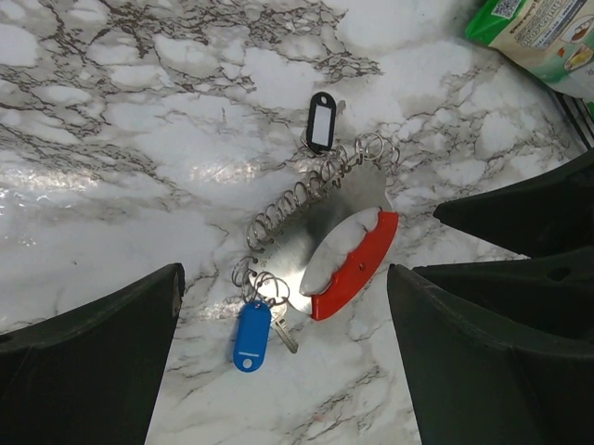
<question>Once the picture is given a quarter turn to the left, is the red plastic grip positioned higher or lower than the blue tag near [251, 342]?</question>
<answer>higher</answer>
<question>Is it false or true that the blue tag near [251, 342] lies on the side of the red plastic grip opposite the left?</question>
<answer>false</answer>
